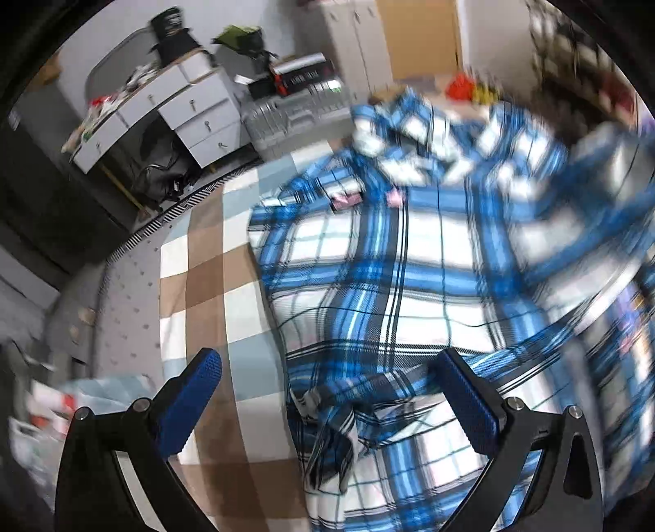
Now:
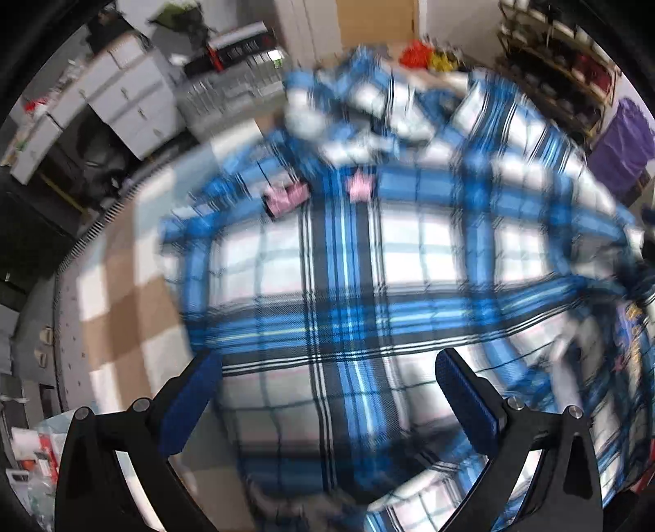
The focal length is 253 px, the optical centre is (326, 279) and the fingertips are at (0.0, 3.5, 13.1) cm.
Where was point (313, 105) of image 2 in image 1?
[374, 132]
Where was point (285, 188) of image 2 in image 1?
[346, 194]
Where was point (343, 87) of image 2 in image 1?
[396, 119]
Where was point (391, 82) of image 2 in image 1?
[431, 116]
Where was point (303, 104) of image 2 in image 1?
[367, 130]
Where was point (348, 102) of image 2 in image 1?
[400, 131]
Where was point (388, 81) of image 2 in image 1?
[429, 115]
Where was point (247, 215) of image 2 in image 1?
[319, 207]
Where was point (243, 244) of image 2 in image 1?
[312, 226]
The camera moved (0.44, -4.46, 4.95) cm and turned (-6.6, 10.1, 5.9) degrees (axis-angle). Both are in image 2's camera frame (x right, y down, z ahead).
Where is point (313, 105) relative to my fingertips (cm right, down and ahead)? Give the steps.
Same point in image 1: (374, 132)
Lens distortion: too large to triangulate
Depth ≈ 19.3 cm
Right of the camera ≈ -1.2 cm
Down from the camera ≈ -16.1 cm
From the fingertips = (right, down, depth) - fingertips = (-1.2, -16.1, 19.3) - (0.0, 3.5, 13.1) = (-1.2, -19.6, 6.2) cm
Is that point where the fingertips would close? no
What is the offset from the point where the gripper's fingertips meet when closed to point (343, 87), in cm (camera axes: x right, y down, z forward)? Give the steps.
Same point in image 1: (396, 119)
Lens distortion: too large to triangulate
Depth ≈ 18.3 cm
Right of the camera ≈ 1.6 cm
Down from the camera ≈ -17.7 cm
From the fingertips = (right, down, depth) - fingertips = (1.6, -17.7, 18.3) - (0.0, 3.5, 13.1) = (1.6, -21.2, 5.2) cm
Is that point where the fingertips would close? no
